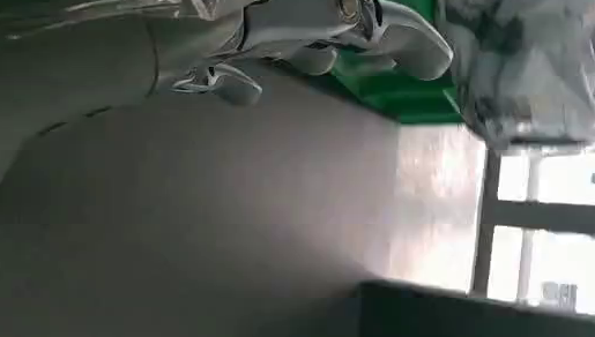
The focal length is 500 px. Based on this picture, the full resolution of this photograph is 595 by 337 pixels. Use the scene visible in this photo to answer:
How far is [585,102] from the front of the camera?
239mm

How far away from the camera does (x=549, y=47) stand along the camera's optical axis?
0.23 meters

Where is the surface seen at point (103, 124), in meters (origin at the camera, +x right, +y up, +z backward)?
(-0.073, 0.017, -0.191)

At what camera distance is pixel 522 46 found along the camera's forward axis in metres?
0.23

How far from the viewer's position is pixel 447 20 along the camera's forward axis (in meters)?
0.27

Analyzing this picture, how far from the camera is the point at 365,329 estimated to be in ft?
1.20

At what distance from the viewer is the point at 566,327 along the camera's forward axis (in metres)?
0.27

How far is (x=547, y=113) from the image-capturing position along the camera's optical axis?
244mm

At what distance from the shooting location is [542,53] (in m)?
0.23

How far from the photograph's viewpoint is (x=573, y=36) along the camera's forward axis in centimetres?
22.9
